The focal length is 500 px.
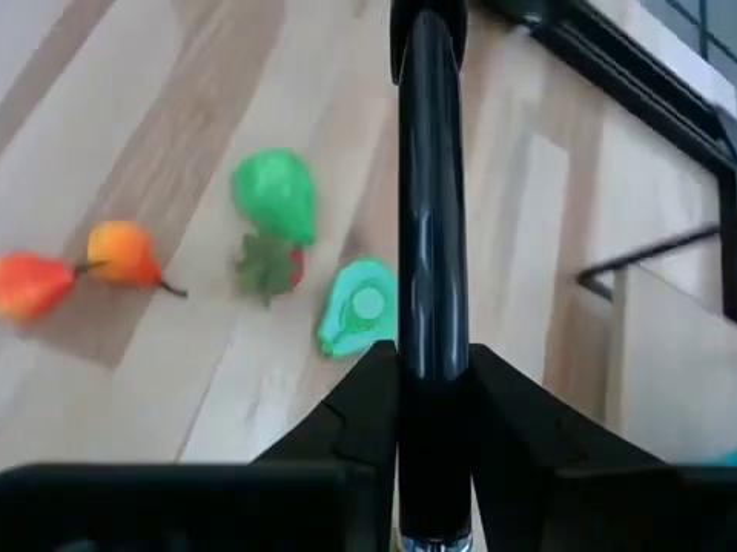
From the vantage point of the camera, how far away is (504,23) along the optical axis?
1.513 feet

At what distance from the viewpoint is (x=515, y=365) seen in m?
0.355

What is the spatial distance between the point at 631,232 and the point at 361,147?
0.280 m

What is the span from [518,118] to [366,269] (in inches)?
9.24

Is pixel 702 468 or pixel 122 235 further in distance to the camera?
pixel 122 235

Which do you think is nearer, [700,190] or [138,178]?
[138,178]

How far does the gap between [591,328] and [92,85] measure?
38.4cm

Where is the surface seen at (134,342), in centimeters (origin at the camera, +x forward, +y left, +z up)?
(25.1, 11.6, -3.3)

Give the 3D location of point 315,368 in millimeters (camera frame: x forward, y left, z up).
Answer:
(289, 30, -53)

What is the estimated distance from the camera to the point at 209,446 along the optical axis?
25.3 cm

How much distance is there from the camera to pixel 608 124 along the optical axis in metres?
0.494

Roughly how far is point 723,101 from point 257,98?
616 mm

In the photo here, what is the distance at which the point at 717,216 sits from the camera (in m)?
0.542

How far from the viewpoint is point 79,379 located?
237mm

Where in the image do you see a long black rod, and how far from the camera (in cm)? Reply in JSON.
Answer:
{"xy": [427, 200], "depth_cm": 10.0}

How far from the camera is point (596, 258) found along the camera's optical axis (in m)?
0.429

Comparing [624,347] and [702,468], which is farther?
[624,347]

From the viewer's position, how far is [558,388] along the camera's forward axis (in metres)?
0.367
